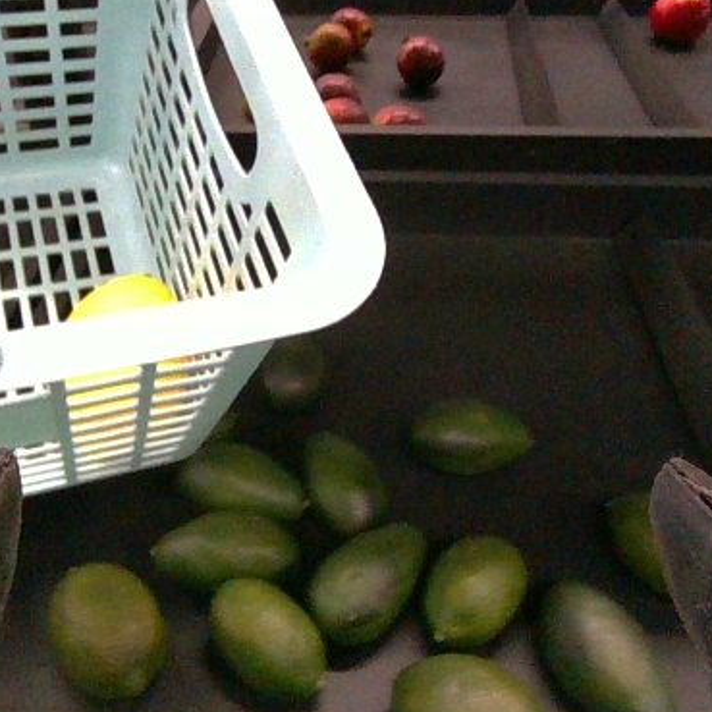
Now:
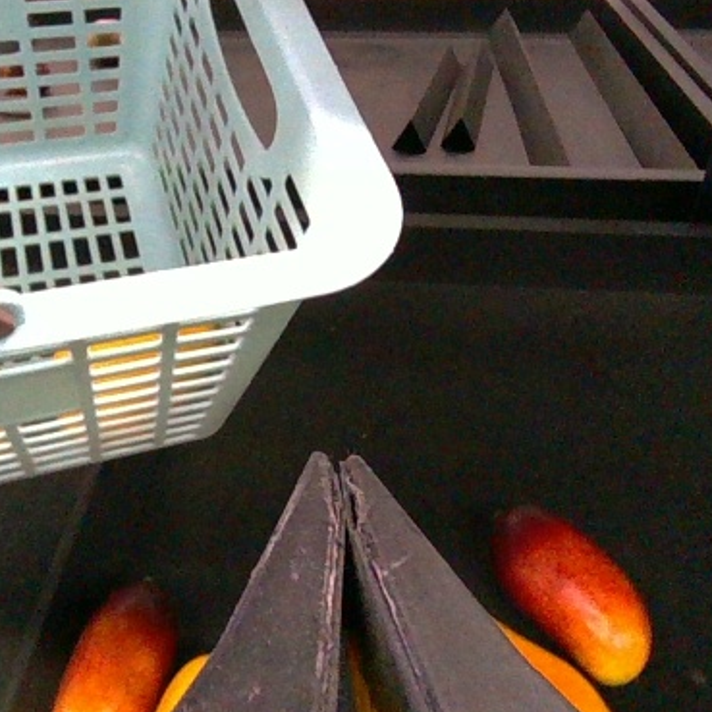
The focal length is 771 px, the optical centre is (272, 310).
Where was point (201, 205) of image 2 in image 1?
[179, 224]
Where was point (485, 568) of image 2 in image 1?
hidden
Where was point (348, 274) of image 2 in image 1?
[335, 313]
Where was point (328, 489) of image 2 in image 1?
on the gripper
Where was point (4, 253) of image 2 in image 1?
out of view
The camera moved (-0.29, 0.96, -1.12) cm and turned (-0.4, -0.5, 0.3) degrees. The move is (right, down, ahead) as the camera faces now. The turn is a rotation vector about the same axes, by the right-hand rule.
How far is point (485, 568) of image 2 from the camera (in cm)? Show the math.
Same point in image 1: hidden, so can't triangulate
Depth ≈ 53.5 cm
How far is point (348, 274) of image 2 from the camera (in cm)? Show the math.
Same point in image 1: (335, 313)
Lens distortion: small
With the camera's turn undone = (335, 313) rotated by (0.4, 0.5, -0.3) degrees = (342, 307)
Disparity in y = 307 − 274 = 33 px
Pixels from centre = 307 − 310 = -3 px
Depth = (focal length × move down − pixels from centre × move ahead) / disparity = (771 × 0.96 − (-3) × (-1.12)) / 33 = (740.16 − 3.36) / 33 = 736.8 / 33 = 22.3 cm
